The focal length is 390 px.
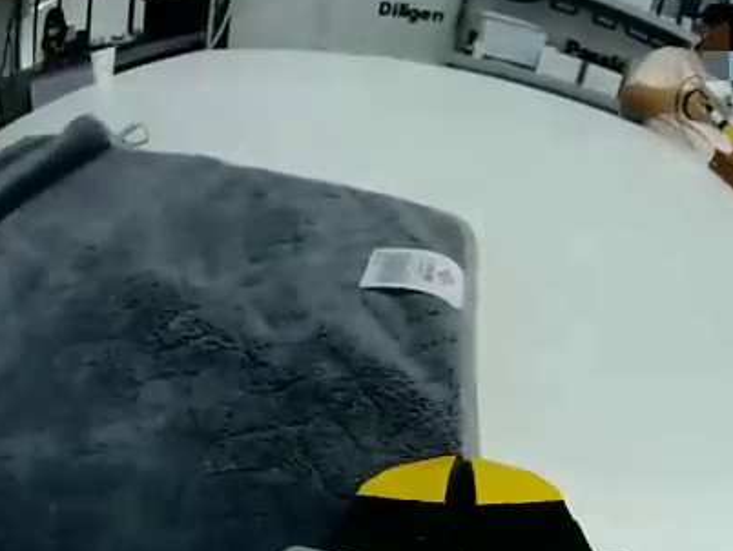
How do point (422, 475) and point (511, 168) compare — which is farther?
point (511, 168)

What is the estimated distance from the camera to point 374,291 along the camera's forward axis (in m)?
0.175

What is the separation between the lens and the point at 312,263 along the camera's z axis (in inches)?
7.37

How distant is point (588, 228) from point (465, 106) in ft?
1.148

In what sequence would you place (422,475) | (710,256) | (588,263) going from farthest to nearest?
(710,256), (588,263), (422,475)

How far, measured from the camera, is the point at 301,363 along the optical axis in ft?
0.460

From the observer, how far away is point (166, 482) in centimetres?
9.7

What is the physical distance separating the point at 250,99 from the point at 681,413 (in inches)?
21.64

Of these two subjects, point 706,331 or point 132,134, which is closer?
point 706,331

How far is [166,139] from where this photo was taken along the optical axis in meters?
0.340

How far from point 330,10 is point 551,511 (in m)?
2.895

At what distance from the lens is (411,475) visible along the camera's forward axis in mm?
91

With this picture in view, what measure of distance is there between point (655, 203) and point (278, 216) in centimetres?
38.1

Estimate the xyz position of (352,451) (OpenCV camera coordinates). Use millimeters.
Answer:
(-6, 56, 114)

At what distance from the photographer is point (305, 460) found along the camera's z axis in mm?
110

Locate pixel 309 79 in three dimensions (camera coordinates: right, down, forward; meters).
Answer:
(-0.113, -0.334, 0.600)

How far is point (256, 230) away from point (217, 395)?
0.105 m

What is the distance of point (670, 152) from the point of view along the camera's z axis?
60.7 cm

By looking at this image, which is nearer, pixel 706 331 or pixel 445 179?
pixel 706 331

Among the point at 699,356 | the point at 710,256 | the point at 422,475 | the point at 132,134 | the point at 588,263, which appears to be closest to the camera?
the point at 422,475

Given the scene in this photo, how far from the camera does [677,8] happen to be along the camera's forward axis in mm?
1458

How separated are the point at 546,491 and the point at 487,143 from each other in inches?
15.07

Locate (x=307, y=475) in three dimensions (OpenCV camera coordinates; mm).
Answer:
(-21, 60, 106)
